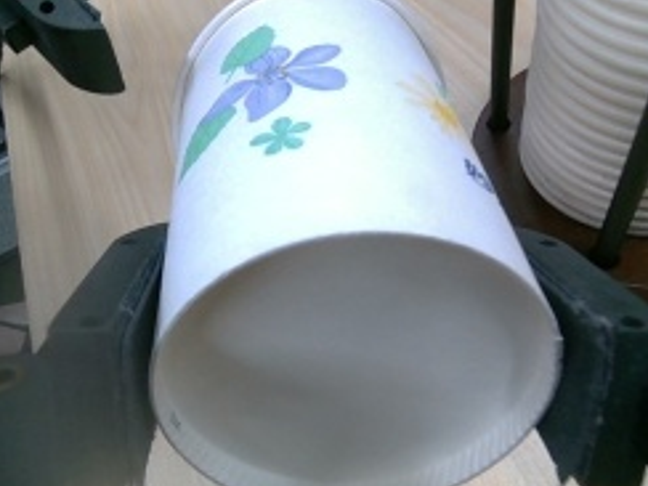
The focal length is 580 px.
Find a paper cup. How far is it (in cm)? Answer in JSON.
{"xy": [357, 351], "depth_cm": 6.3}
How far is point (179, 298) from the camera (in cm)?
6.0
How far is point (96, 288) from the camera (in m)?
0.068
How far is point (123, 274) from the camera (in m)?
0.071
